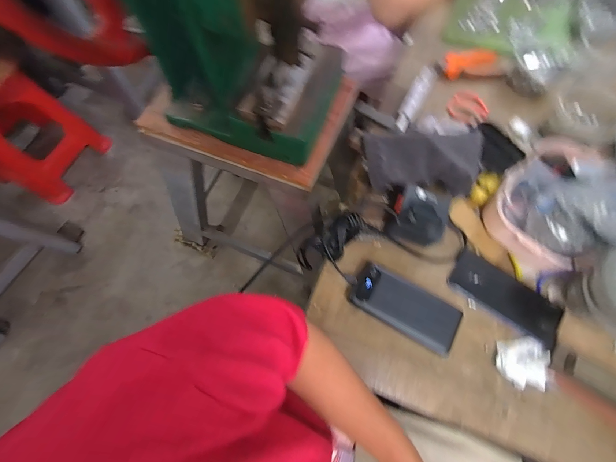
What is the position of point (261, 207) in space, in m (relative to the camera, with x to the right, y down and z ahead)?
(-0.217, -0.110, 1.332)

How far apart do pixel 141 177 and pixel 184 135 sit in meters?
1.00

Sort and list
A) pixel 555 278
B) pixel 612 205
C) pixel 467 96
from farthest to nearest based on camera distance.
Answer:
pixel 467 96 → pixel 555 278 → pixel 612 205

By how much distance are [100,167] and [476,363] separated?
190.2 cm

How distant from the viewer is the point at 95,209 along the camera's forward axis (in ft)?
4.69

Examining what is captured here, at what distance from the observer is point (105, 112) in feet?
5.01

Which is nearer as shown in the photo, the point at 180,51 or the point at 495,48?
the point at 180,51

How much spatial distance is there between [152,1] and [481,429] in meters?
0.78

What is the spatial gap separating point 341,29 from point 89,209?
142.7cm

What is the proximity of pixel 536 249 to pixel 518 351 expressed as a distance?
0.15 metres

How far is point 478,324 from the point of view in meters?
0.43

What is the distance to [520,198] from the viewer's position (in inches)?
18.21

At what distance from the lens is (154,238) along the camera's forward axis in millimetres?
1353

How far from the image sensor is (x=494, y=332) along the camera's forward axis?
1.397 ft

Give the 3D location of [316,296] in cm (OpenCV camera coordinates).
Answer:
(1.4, 10.3, 45.1)

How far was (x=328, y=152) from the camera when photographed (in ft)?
1.98

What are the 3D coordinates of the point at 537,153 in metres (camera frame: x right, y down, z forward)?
(0.405, -0.137, 0.506)

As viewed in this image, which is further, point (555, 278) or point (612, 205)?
point (555, 278)

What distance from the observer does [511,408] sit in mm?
392

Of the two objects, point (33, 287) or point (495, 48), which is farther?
point (33, 287)

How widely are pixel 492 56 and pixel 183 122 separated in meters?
0.67

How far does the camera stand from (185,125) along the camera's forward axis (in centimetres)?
60.5

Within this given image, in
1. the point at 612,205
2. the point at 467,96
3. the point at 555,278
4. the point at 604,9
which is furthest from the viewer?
the point at 604,9
